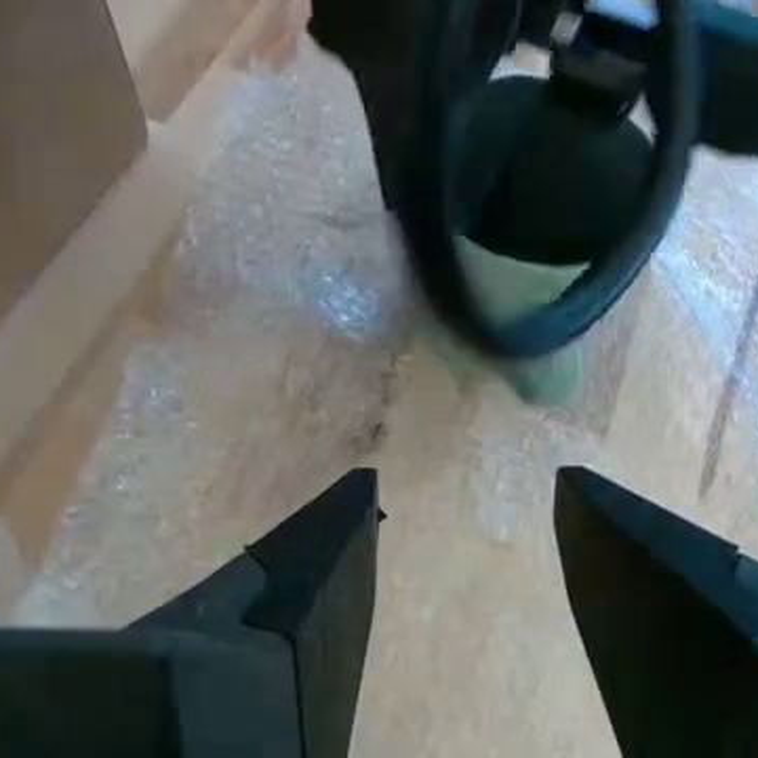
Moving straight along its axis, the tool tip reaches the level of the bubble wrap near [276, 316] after 20.7 centimetres.
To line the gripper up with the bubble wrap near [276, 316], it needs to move 6.1 centimetres to the left.
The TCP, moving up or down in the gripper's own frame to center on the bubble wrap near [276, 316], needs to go 2.1 centimetres down.
